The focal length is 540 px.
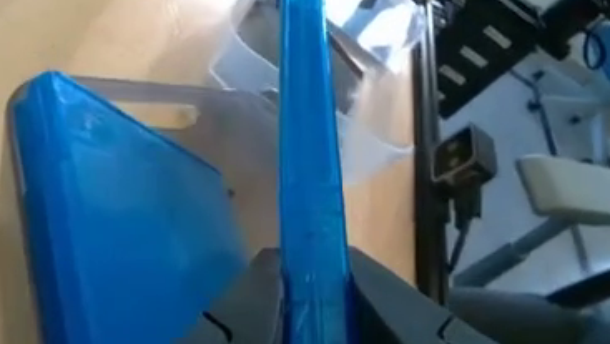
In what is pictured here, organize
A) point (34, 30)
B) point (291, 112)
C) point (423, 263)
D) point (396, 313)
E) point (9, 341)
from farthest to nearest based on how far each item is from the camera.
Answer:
point (423, 263), point (34, 30), point (9, 341), point (291, 112), point (396, 313)

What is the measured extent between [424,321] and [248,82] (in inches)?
11.20

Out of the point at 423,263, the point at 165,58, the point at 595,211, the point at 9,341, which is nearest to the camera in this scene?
the point at 9,341

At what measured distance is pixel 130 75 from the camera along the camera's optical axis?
351 millimetres

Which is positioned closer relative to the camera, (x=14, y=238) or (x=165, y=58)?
(x=14, y=238)

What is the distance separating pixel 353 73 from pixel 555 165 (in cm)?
51.0

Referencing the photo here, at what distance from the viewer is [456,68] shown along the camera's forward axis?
2.899 ft

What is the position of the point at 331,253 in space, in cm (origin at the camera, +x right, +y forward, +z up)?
(0.4, 9.3, -1.4)

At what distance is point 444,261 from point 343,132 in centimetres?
16.8

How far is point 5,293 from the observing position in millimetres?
232

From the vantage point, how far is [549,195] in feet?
2.697

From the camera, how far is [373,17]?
0.580 m

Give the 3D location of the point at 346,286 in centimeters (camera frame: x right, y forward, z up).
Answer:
(0.6, 8.8, -1.8)

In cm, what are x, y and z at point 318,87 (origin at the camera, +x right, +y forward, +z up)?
(0.3, 12.5, 1.9)

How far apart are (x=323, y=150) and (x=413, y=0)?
625 mm

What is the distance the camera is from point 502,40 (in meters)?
0.845

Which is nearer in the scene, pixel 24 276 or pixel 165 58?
pixel 24 276

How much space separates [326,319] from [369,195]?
35.8 cm

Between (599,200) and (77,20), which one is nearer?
(77,20)

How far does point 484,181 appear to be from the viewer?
17.74 inches

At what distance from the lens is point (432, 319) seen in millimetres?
74

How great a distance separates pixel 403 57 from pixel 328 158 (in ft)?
1.623

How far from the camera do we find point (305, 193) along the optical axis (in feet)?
0.338
